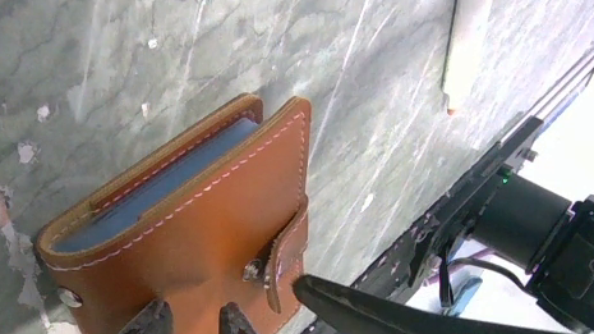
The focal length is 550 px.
How far are the gripper fingertips from the wallet?
A) 5.0 centimetres
B) 1.2 centimetres
C) 0.6 centimetres
D) 2.4 centimetres
=> D
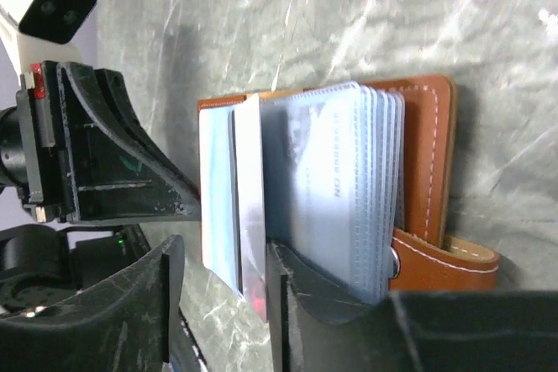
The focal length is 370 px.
How far are the gripper fingertips from the wallet?
A) 4.7 centimetres
B) 1.5 centimetres
C) 8.3 centimetres
D) 2.6 centimetres
=> C
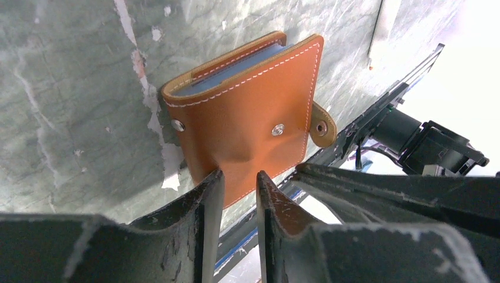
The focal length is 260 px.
How far are the gripper fingertips from the wallet?
A) 18.4 centimetres
B) 37.5 centimetres
C) 4.4 centimetres
D) 9.0 centimetres
=> C
